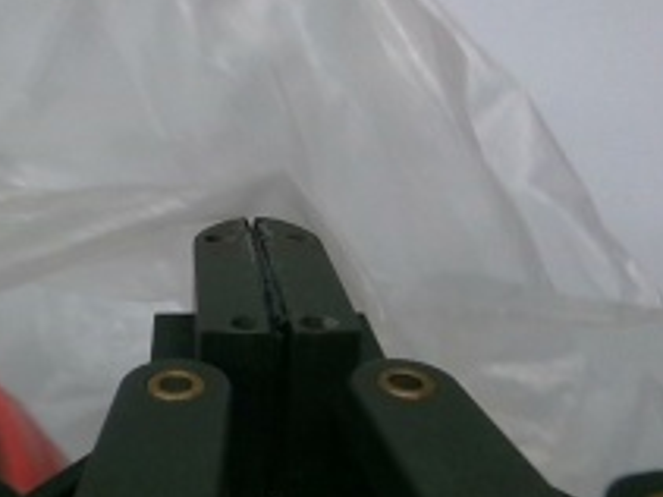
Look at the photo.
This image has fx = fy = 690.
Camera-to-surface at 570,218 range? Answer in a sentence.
The surface at 570,218 is at a depth of 18.8cm.

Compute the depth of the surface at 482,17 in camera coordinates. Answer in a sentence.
The surface at 482,17 sits 24.2cm from the camera.

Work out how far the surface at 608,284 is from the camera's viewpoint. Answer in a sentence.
The camera is separated from the surface at 608,284 by 17.7cm.

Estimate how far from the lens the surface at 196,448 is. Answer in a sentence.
The picture puts the surface at 196,448 at a depth of 6.1cm.

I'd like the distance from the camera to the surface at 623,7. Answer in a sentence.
From where the picture was taken, the surface at 623,7 is about 24.3cm away.

